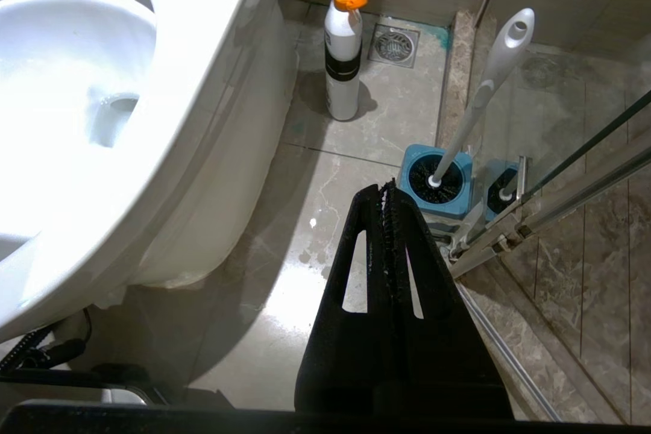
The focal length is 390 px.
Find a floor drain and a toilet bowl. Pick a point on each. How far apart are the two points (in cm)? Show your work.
Floor drain: pixel (395, 43), depth ≈ 83.0 cm
Toilet bowl: pixel (46, 120), depth ≈ 48.5 cm
Difference across the image ≈ 54.3 cm
Depth difference = 83.0 - 48.5 = 34.5 cm
Straight-line distance = √(difference across the image² + depth difference²) = √(54.3² + 34.5²) = 64.3 cm
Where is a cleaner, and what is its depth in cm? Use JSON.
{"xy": [342, 66], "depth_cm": 61.7}
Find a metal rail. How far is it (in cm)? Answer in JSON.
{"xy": [601, 183], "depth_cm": 25.9}
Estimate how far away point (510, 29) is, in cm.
30.8
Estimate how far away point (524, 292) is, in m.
0.635
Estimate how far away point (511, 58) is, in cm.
32.1
